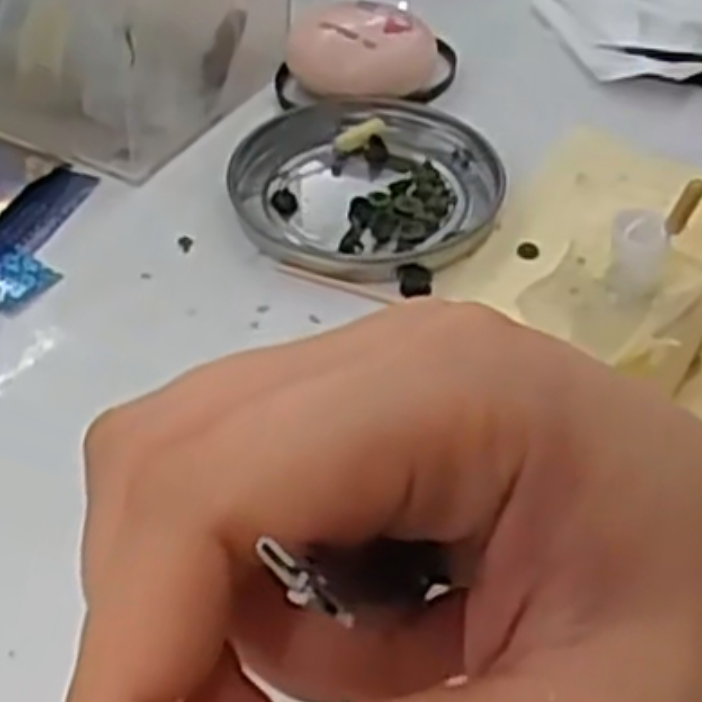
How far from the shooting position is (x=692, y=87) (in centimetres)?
42.0

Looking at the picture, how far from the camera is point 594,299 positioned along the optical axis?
0.298m

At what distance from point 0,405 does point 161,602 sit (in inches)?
6.95

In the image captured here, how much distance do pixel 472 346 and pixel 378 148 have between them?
0.238 m

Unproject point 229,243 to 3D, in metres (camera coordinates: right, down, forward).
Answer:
(-0.034, -0.030, 0.361)

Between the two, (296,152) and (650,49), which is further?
(650,49)

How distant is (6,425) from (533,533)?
18.0 centimetres

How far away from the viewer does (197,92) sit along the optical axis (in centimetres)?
40.4

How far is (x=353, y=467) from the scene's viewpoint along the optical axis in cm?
15.5

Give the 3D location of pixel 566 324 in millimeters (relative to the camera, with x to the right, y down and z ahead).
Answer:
(49, -6, 292)

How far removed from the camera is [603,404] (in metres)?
0.167

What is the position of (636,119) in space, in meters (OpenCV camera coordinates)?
(0.095, -0.077, 0.421)

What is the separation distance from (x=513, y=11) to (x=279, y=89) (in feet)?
0.339

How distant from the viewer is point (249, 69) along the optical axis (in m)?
0.435

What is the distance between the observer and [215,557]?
152mm

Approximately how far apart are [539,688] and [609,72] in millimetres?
303

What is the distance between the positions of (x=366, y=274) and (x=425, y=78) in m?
0.096

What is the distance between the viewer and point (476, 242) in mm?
361

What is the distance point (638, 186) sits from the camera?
0.332 metres
